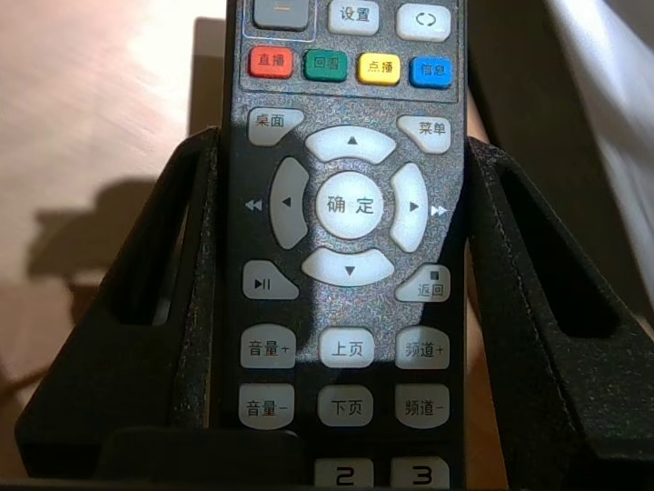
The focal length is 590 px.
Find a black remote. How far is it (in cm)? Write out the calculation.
Position in the image: (341, 366)
Edge pixels: (226, 166), (462, 167)
Size in the image = √((462 − 226)² + (167 − 166)²) = 236 px
Physical size ≈ 3.8 cm
Distance from the camera = focal length × physical size / size in the image = 590 × 3.8 / 236 = 9.5 cm
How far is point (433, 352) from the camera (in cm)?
9.0
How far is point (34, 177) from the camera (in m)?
0.237
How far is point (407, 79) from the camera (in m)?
0.095
